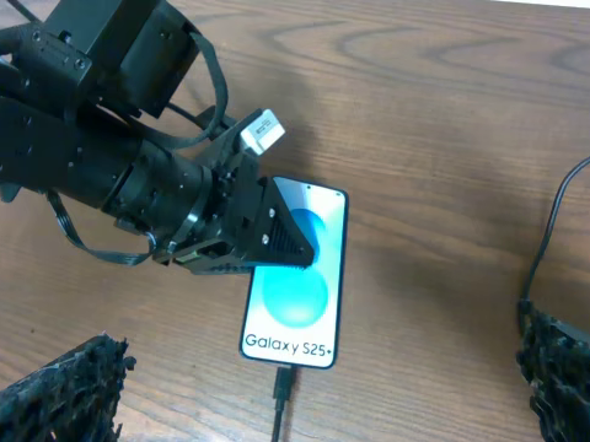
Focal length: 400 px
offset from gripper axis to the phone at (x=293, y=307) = left: 15 mm, down: 127 mm
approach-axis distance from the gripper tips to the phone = 192 mm
